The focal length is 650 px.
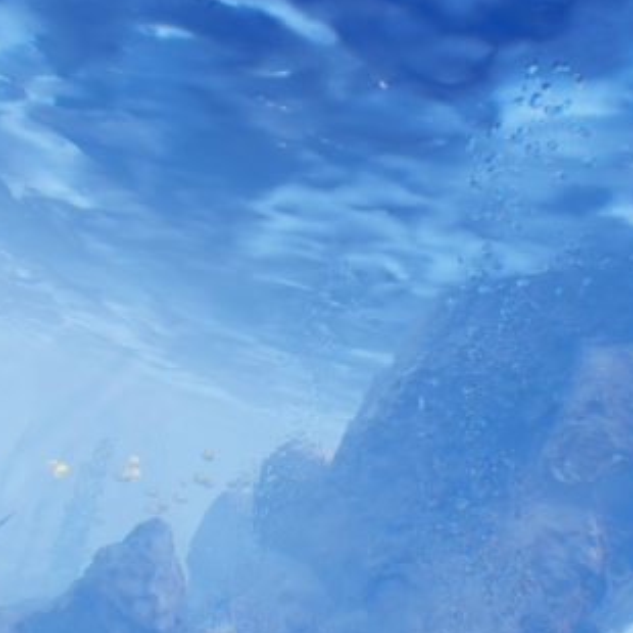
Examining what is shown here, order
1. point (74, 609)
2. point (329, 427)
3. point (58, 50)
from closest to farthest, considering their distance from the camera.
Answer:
point (58, 50), point (74, 609), point (329, 427)

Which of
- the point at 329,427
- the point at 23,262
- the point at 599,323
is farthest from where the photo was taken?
the point at 329,427

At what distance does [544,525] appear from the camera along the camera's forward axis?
44.6ft

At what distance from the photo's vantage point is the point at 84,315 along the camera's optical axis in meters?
32.6

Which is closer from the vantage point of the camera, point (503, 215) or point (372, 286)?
point (503, 215)

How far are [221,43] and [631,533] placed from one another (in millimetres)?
12839

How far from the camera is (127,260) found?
22263 mm

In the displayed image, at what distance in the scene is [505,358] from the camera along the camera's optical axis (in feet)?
51.1

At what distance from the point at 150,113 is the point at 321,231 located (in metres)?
5.03

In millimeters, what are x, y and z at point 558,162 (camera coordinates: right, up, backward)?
(4112, 2612, -10972)

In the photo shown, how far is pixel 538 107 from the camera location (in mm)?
9808

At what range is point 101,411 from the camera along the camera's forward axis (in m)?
49.1

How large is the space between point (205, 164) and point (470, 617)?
37.3 ft

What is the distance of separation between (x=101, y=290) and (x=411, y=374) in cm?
1522

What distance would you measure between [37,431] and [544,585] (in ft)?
155

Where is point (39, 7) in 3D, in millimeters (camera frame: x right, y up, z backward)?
(-4427, 4961, -10634)

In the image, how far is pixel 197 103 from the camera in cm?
1210

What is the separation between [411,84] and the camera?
10.1 m

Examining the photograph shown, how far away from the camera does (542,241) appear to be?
13.7 m

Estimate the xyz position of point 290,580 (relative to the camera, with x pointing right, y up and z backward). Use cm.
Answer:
(-72, -761, -1880)

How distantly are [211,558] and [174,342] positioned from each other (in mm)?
12230

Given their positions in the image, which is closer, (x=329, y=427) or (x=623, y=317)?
(x=623, y=317)

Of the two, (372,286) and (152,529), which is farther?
(372,286)
